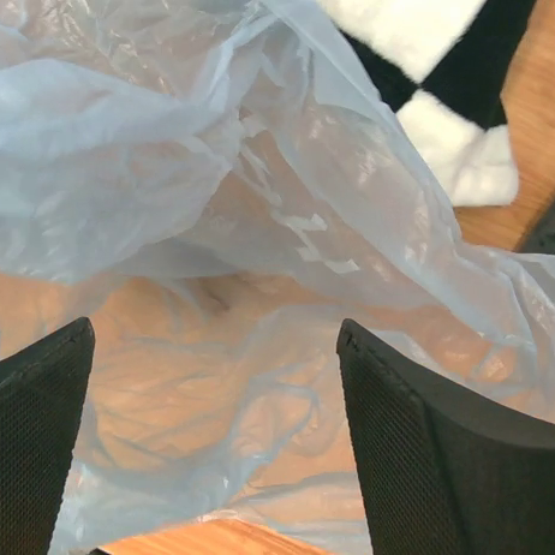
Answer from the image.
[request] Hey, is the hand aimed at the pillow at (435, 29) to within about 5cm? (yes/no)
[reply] no
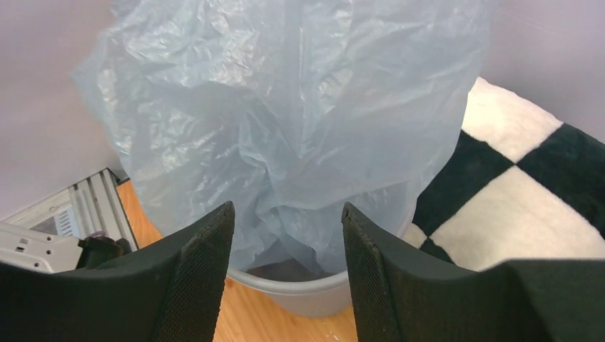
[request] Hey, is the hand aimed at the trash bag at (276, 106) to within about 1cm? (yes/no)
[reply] no
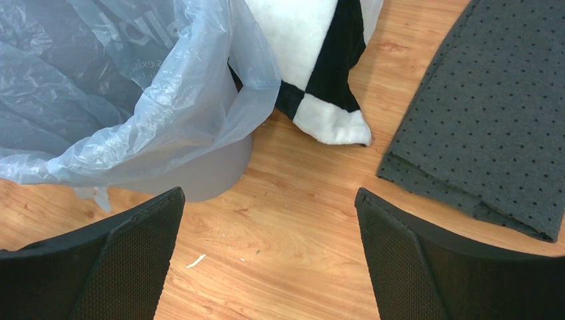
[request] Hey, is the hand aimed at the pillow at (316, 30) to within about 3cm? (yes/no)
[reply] no
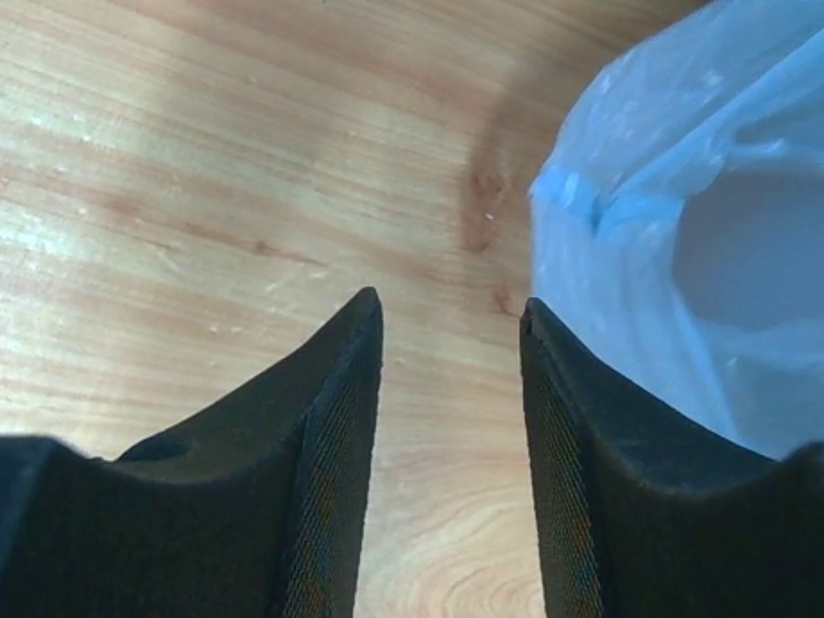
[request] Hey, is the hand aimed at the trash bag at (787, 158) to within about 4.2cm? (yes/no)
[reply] no
